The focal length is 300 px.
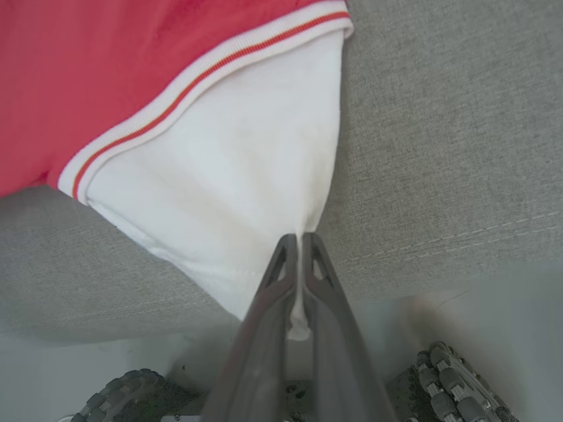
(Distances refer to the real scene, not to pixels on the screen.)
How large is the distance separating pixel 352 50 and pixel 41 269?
23.5 cm

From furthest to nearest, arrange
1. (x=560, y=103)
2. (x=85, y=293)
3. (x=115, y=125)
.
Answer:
(x=85, y=293) > (x=115, y=125) > (x=560, y=103)

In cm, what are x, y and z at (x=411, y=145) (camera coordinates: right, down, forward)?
(5.5, -2.8, 12.4)

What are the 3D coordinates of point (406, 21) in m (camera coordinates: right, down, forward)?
(0.052, -0.078, 0.121)

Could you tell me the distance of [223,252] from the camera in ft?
0.473

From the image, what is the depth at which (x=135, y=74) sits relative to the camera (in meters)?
0.153

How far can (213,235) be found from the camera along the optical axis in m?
0.146

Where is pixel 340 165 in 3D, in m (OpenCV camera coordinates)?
(0.027, -0.021, 0.135)

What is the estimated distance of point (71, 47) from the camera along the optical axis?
0.164 metres

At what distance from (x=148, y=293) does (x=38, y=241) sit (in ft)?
0.266

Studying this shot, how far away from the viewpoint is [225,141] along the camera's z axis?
14.0 centimetres

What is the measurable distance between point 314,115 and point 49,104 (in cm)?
14.7

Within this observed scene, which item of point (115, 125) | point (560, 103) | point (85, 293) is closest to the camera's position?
point (560, 103)

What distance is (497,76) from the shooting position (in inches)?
4.32

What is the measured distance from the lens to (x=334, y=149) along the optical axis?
5.15 inches

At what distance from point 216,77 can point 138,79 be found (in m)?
0.044

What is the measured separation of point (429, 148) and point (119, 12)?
0.521 feet

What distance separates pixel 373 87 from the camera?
0.415ft

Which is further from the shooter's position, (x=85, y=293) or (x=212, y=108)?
(x=85, y=293)

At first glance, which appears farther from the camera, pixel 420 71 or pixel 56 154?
pixel 56 154

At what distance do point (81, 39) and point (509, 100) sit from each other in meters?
0.203

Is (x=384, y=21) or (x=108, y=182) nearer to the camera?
(x=384, y=21)

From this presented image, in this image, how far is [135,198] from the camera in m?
0.153
